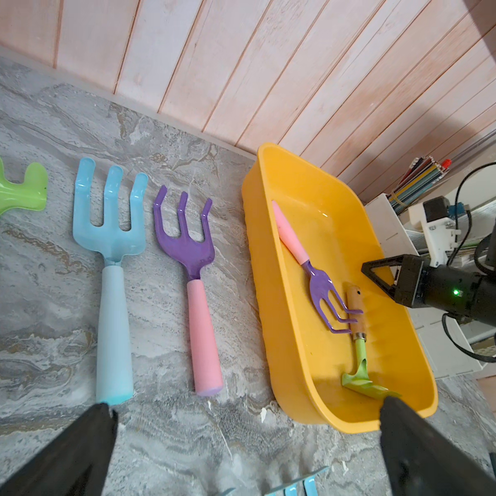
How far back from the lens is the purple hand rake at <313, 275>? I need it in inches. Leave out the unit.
16.0
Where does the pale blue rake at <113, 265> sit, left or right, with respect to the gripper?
left
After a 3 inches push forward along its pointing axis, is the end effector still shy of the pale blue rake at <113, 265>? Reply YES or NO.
YES
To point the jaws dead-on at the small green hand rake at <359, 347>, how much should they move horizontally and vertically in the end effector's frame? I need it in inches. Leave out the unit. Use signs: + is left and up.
(-6.4, -8.0)
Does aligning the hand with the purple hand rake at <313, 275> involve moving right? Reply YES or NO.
YES
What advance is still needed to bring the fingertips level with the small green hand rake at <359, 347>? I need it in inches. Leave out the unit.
9.3
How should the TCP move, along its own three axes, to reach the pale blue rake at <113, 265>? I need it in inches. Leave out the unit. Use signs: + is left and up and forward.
(4.5, -1.2, 5.9)
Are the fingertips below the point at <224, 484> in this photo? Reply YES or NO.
NO
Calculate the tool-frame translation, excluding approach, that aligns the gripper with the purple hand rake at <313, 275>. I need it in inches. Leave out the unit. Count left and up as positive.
(-3.9, -4.8)
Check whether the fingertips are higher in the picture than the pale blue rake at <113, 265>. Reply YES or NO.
NO
